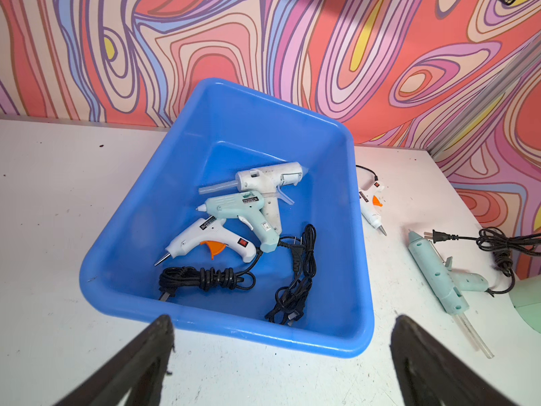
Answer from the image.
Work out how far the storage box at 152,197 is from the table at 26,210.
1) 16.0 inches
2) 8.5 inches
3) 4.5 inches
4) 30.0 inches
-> 2
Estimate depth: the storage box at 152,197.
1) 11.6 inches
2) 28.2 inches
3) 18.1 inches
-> 1
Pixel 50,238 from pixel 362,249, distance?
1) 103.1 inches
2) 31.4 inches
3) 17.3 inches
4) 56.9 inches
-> 3
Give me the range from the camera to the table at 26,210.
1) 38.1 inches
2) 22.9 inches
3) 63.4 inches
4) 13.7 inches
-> 4
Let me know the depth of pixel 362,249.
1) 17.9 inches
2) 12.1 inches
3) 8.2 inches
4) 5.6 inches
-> 2
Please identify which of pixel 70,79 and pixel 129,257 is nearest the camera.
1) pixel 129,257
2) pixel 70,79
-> 1
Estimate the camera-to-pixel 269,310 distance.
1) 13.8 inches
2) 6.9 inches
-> 1
